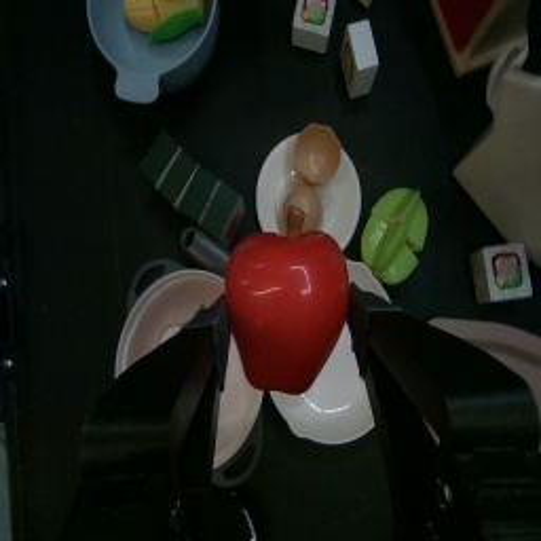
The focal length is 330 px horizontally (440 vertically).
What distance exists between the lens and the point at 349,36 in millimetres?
322

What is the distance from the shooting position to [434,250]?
0.316 m

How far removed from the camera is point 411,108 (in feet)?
1.137

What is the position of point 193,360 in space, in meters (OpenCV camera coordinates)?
(-0.022, 0.019, 0.094)

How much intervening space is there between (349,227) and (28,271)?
297mm

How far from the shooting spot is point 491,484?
6.8cm

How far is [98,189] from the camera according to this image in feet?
1.038

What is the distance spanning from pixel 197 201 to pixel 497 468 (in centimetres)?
24.7

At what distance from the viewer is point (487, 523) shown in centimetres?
6.4

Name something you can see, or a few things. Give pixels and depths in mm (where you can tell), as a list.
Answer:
- pot (153, 339)
- green leaf (396, 222): 304 mm
- white disc (320, 415): 284 mm

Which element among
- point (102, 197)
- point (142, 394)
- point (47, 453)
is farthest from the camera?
point (102, 197)

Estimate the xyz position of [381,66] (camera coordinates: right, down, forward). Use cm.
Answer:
(12.0, -16.6, 35.7)

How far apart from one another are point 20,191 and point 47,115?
66 millimetres

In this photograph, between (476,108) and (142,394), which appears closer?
(142,394)

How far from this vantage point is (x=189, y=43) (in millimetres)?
357

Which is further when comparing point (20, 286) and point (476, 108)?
point (476, 108)

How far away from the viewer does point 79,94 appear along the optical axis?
0.340 meters

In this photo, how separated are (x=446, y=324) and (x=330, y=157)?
0.508 feet
